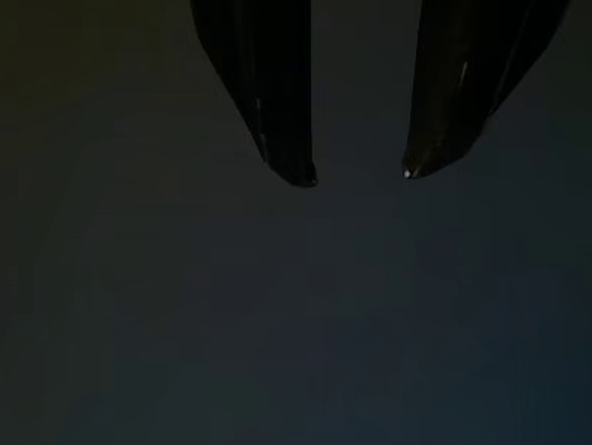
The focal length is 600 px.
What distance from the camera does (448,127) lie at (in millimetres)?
87

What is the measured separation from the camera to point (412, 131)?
10.1cm

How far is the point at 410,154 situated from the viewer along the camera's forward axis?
0.330ft

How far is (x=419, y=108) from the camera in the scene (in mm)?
97

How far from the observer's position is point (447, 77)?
0.269 ft

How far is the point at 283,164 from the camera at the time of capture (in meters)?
0.096

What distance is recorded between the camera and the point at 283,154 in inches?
3.65
